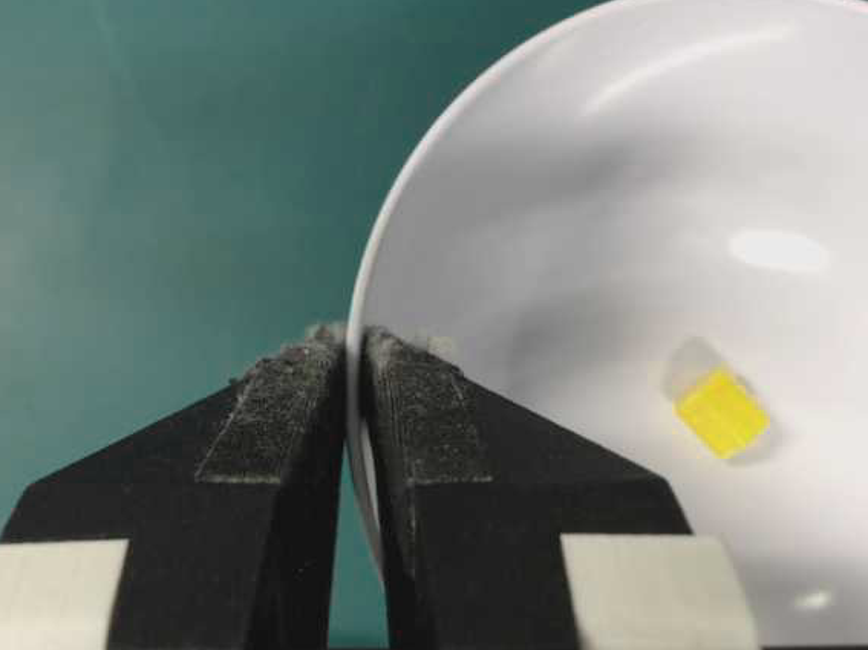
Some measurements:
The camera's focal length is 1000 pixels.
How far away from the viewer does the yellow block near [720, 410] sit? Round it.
Approx. 21 cm
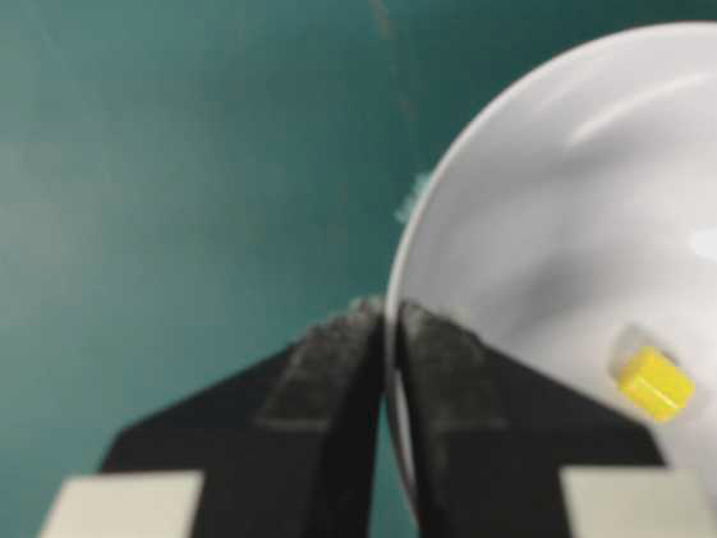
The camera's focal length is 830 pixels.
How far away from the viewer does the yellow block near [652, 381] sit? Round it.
Approx. 20 cm
